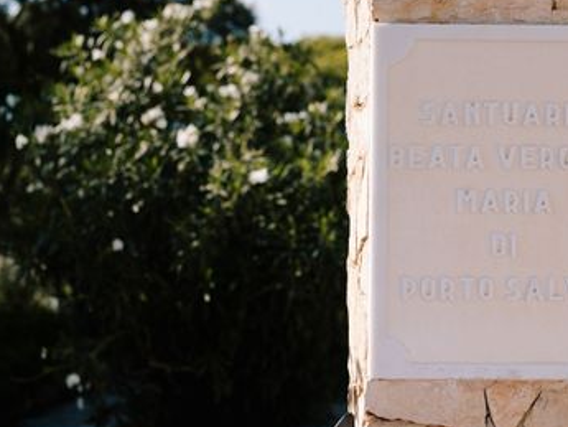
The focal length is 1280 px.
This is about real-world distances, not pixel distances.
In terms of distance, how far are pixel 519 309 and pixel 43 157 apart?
430cm

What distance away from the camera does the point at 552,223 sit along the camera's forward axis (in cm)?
363

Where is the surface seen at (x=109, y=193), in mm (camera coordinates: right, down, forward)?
(-952, -108, 7039)

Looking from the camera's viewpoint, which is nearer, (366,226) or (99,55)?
(366,226)

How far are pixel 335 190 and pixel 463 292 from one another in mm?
3683

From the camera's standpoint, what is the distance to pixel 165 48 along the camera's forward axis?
787cm

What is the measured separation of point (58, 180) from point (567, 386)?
4150 millimetres

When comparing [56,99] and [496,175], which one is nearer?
[496,175]

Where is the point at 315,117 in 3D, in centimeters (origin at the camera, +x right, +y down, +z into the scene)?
(19, -57, 767)

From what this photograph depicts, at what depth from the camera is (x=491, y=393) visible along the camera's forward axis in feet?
12.1

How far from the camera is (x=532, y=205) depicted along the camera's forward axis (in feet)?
11.9

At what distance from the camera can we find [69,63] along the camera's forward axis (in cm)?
803

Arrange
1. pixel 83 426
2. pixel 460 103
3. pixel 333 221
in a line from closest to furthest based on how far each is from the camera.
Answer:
pixel 460 103
pixel 333 221
pixel 83 426

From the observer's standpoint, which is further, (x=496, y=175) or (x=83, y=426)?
(x=83, y=426)

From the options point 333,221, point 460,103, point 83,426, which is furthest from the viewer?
point 83,426

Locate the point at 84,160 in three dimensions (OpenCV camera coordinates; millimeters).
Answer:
(-1107, -293, 7173)

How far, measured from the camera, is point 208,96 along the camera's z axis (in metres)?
7.83

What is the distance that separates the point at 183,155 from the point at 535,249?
3750 millimetres

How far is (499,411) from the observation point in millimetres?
3712

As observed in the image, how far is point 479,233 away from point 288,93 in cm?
438

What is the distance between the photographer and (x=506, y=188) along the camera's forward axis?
143 inches

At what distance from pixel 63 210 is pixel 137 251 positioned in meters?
0.47

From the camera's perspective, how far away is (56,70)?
522 inches
